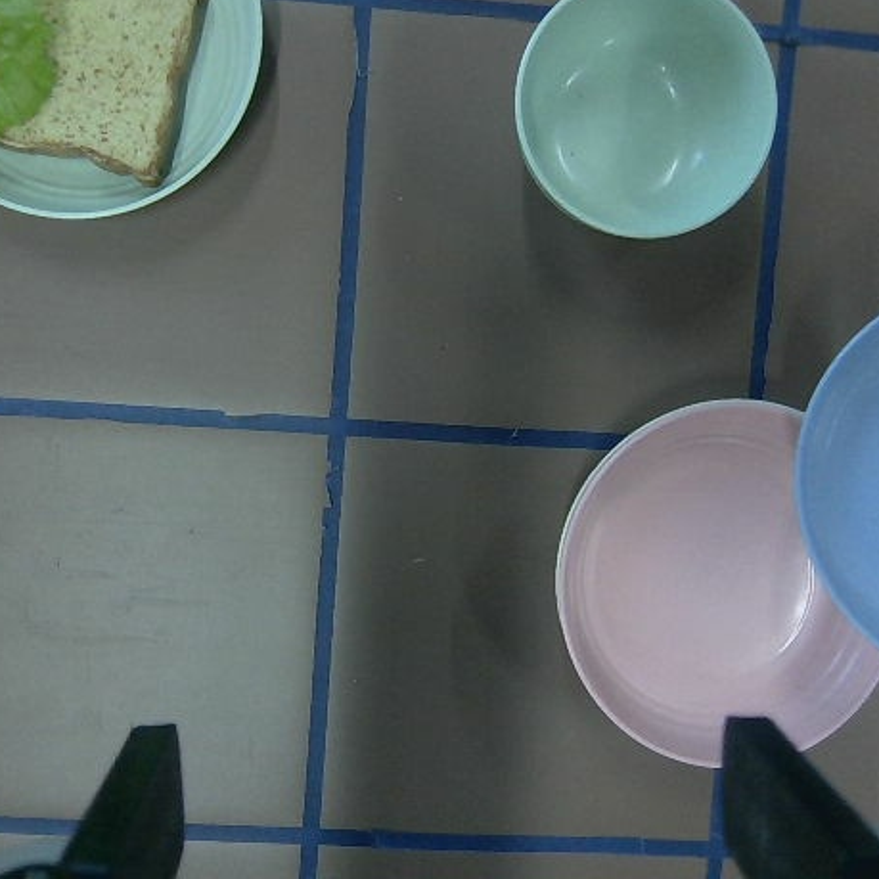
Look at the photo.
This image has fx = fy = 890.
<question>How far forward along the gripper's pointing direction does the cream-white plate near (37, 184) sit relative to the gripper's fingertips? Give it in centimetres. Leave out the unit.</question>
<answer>34.1</answer>
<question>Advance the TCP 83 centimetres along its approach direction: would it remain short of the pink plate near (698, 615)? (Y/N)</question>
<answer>N</answer>
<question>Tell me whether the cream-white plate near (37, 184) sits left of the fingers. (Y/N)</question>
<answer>Y</answer>
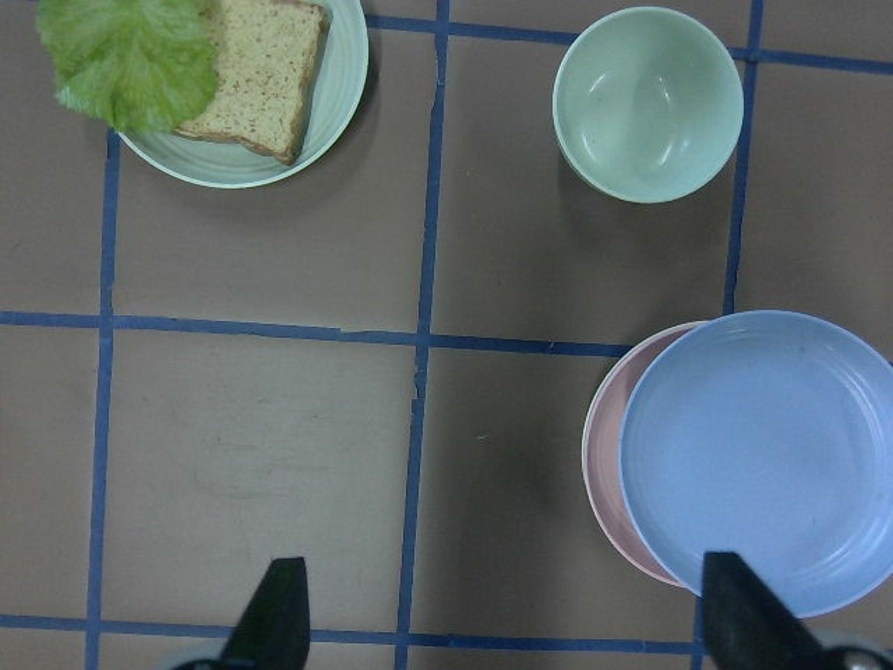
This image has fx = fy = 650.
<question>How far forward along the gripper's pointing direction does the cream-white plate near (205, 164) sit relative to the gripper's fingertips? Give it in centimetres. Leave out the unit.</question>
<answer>34.0</answer>
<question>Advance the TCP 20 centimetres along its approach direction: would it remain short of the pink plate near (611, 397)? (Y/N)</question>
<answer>Y</answer>
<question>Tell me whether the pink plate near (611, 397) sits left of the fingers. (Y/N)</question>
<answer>N</answer>
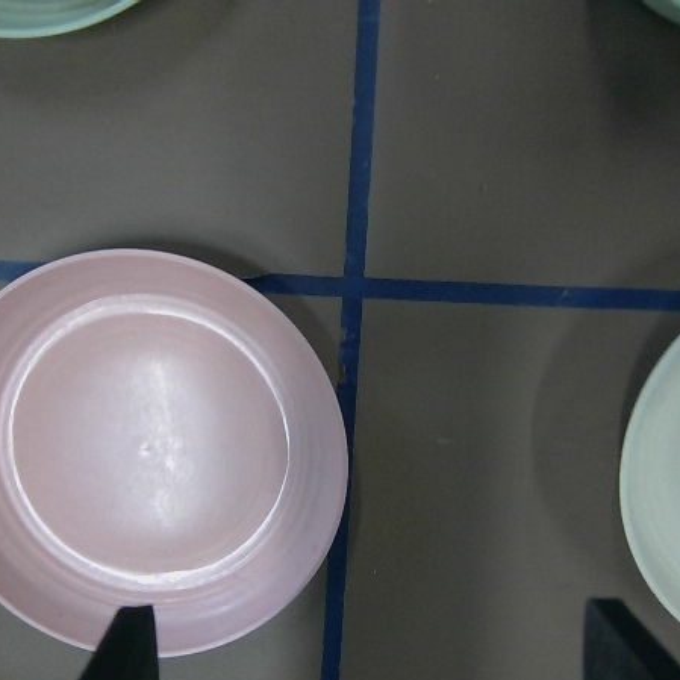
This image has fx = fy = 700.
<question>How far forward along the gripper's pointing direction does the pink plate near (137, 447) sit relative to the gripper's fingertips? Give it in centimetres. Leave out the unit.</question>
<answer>19.7</answer>
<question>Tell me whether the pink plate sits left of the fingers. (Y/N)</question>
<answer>Y</answer>
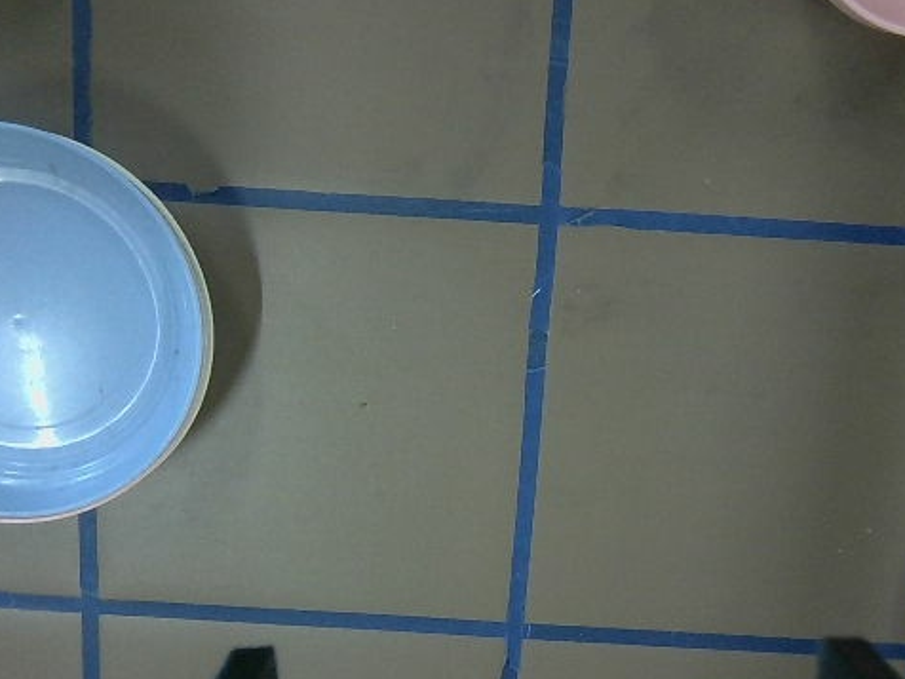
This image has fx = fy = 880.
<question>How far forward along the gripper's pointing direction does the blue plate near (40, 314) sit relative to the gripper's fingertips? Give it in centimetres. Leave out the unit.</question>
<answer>31.8</answer>
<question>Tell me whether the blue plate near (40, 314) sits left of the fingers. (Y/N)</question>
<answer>Y</answer>
